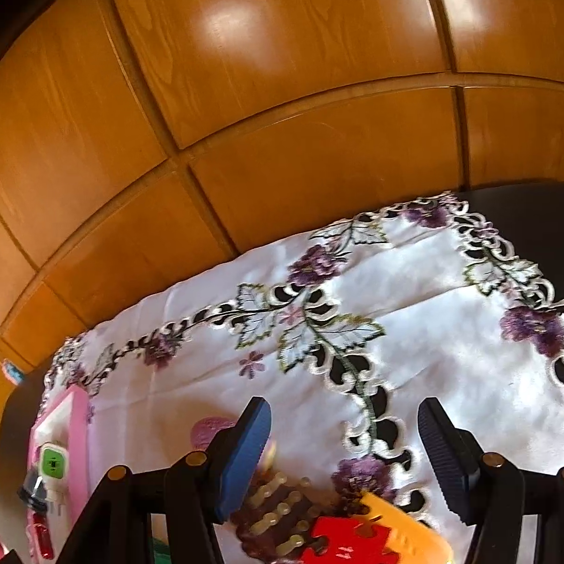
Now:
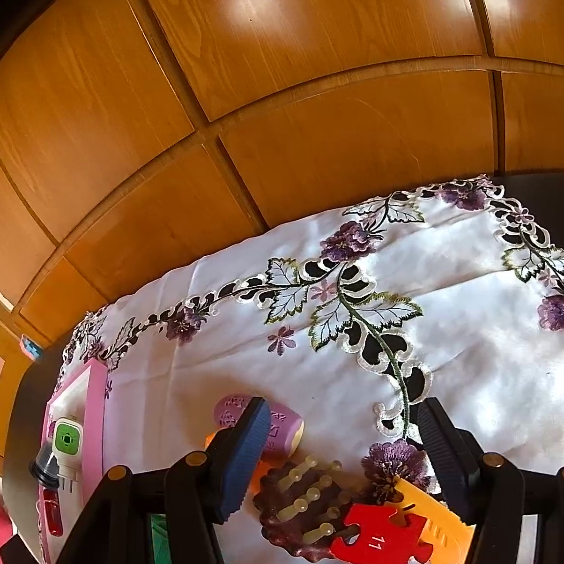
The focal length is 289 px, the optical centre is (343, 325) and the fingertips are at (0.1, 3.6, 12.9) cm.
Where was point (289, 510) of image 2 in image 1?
[260, 524]
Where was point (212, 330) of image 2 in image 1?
[187, 356]
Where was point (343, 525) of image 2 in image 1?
[312, 537]
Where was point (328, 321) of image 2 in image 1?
[295, 344]
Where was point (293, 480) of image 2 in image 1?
[263, 496]
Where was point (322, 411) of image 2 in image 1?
[291, 431]
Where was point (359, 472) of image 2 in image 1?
[329, 488]
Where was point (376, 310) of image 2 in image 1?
[341, 332]
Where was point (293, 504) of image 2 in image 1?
[263, 518]
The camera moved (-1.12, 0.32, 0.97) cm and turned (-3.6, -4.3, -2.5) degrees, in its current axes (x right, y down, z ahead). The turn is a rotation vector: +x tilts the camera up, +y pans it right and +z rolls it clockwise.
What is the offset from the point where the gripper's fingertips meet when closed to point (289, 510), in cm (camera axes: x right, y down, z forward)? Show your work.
Match in image 1: (260, 524)
Lens distortion: too large to triangulate
Estimated depth ≈ 11.7 cm
Right of the camera ≈ -2.6 cm
Down from the camera ≈ 8.9 cm
Offset = (right, down, depth) - fingertips = (-2.6, 8.9, 11.7) - (0.1, 3.6, 12.9) = (-2.7, 5.3, -1.2) cm
If I closed now, would that point be between the fingertips? no
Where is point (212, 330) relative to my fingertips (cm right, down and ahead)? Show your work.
Match in image 1: (187, 356)
Lens distortion: too large to triangulate
Estimated depth ≈ 28.2 cm
Right of the camera ≈ -13.7 cm
Down from the camera ≈ 0.6 cm
Offset = (right, down, depth) - fingertips = (-13.7, 0.6, 28.2) - (0.1, 3.6, 12.9) = (-13.8, -3.0, 15.3) cm
If I closed now, would that point be between the fingertips? no
